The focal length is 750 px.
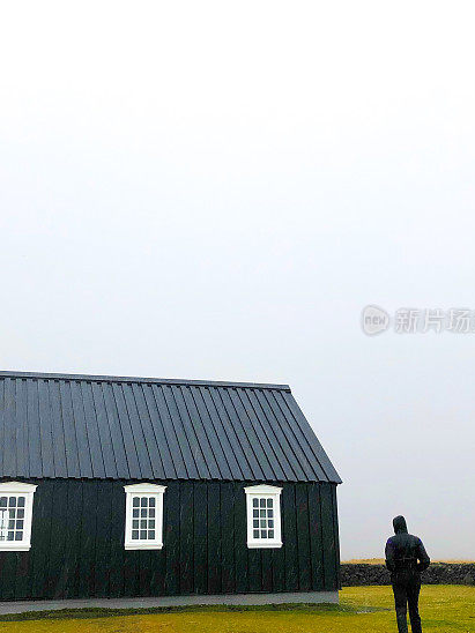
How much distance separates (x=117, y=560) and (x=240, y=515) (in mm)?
4203

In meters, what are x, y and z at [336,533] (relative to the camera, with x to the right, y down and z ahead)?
(3.30, 7.23, 24.99)

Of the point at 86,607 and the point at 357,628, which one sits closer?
the point at 357,628

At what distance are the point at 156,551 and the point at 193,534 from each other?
1.30 m

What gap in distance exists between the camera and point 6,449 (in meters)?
23.9

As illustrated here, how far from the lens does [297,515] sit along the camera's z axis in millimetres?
24900

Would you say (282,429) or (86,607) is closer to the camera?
(86,607)

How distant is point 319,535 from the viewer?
24900 mm

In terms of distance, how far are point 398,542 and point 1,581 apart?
13819mm

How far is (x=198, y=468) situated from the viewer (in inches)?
979

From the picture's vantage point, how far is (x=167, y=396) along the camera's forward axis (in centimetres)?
2864

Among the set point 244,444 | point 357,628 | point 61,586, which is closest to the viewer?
point 357,628

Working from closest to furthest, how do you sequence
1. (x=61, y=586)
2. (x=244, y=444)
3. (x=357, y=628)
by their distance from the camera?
(x=357, y=628)
(x=61, y=586)
(x=244, y=444)

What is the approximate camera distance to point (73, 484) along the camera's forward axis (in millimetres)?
23463

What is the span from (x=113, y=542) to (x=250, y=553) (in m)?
4.41

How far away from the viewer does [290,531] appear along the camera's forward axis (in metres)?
24.7

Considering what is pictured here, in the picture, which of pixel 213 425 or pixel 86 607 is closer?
pixel 86 607

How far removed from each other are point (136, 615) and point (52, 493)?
14.8 ft

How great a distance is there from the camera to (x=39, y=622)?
20.2 m

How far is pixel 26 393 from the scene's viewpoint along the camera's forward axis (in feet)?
88.1

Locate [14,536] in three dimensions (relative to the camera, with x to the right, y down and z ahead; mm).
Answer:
(-6800, 6737, 22660)

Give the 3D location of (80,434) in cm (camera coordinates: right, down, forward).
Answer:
(-536, 407, 2542)

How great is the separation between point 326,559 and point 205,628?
7.53m
